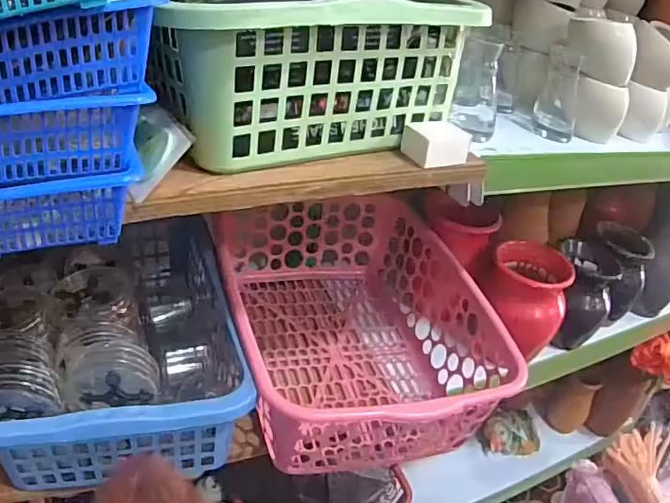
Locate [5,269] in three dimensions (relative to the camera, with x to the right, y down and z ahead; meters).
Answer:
(-0.428, 0.021, 0.670)

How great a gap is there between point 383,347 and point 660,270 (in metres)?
0.581

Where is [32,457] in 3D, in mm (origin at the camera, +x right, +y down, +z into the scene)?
(-306, 217, 515)

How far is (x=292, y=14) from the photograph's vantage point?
376mm

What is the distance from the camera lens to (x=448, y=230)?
33.14 inches

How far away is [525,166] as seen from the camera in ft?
2.296

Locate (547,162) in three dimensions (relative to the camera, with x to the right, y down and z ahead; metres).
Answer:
(0.283, -0.114, 0.716)

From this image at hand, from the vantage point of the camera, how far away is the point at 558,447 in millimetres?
1202

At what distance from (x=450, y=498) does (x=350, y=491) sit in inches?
14.31

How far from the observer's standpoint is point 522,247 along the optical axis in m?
0.841

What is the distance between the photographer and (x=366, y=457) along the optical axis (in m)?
0.638

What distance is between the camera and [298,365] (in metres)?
0.766

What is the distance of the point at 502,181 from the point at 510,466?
70.9 cm

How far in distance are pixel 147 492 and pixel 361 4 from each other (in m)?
0.388

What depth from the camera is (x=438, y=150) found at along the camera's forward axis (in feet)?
1.660

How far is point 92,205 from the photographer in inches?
13.14
